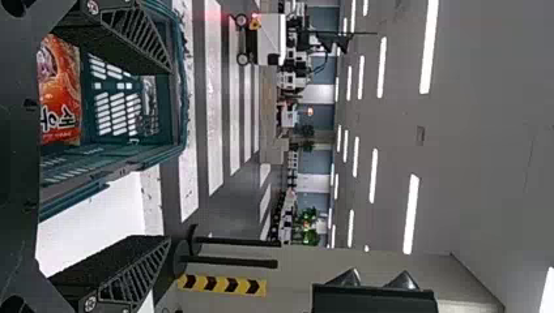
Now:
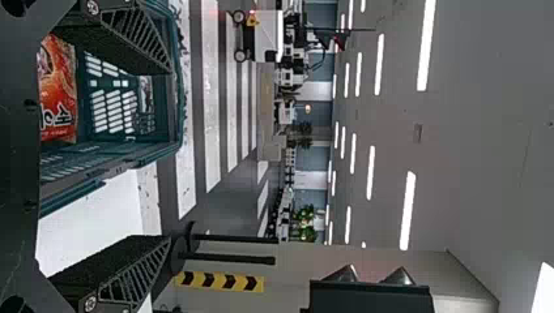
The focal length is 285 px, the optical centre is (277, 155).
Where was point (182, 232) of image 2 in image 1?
[184, 235]
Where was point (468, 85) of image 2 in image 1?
[471, 88]
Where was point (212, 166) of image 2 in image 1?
[214, 169]
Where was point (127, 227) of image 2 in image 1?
[130, 230]
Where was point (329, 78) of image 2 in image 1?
[332, 81]
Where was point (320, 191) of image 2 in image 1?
[323, 194]
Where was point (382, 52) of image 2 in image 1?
[384, 55]
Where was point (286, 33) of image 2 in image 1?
[289, 36]
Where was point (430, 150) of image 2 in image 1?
[433, 153]
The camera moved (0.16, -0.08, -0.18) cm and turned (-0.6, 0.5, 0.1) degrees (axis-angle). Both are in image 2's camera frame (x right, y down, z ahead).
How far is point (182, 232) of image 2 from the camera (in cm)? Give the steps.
Same point in image 1: (184, 235)
Lens distortion: small
With the camera's turn undone = (184, 235) rotated by (0.6, -0.5, -0.1) degrees = (182, 232)
Shift in x = 182 - 182 = 0 px, too small to triangulate
Depth by eye ≈ 264.3 cm
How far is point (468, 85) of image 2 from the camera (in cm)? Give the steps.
Same point in image 1: (471, 88)
Lens distortion: small
With the camera's turn undone = (471, 88) rotated by (0.6, -0.5, -0.1) degrees = (468, 85)
Shift in x = 468 - 468 = 0 px, too small to triangulate
Depth by eye ≈ 278.0 cm
